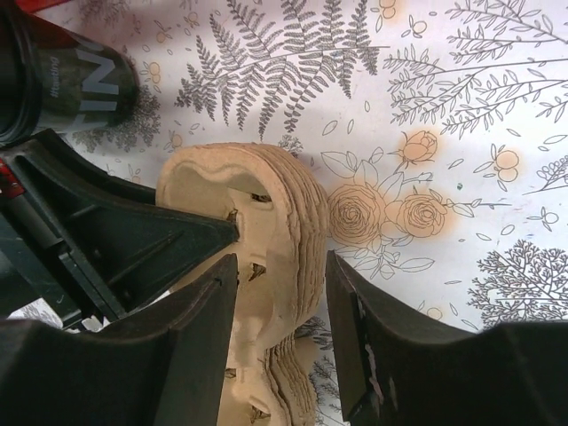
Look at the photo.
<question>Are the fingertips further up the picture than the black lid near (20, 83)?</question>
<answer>no</answer>
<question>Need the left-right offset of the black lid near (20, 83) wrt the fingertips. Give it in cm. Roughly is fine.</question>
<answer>left: 16 centimetres</answer>
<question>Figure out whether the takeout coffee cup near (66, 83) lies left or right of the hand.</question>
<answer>left</answer>
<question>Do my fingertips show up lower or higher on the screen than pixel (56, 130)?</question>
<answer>lower</answer>
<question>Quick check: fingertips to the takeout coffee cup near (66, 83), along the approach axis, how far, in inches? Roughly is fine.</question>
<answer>5 inches</answer>
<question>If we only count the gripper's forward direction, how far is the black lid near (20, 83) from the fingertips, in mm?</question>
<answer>111 millimetres</answer>
